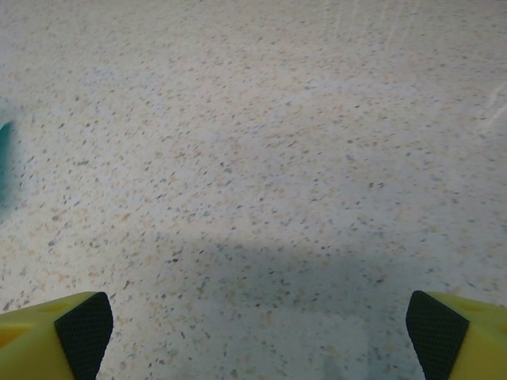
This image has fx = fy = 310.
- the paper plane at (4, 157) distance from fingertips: 225 mm
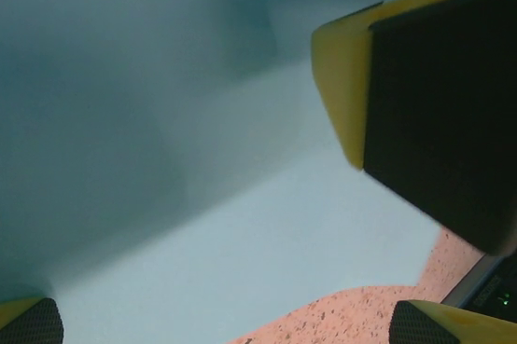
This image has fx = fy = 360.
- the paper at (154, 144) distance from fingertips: 49 mm
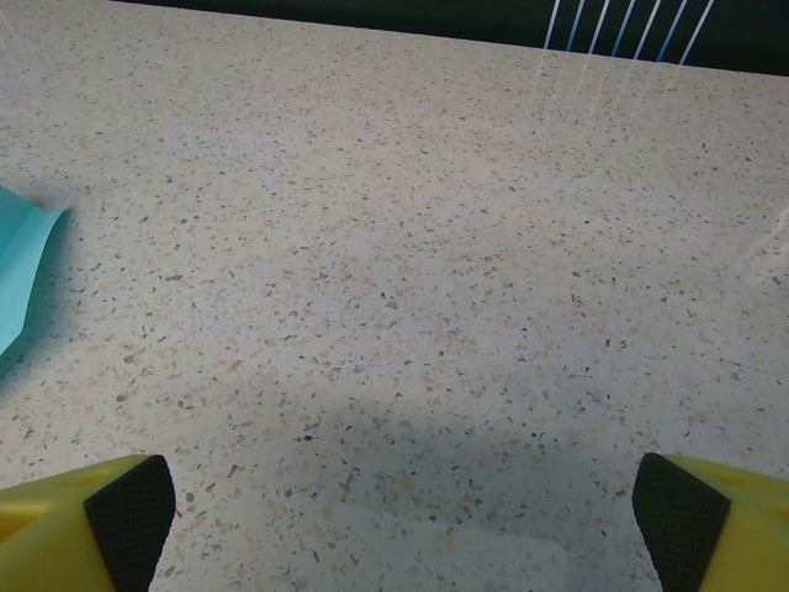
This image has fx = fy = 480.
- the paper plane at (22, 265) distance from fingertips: 212 mm
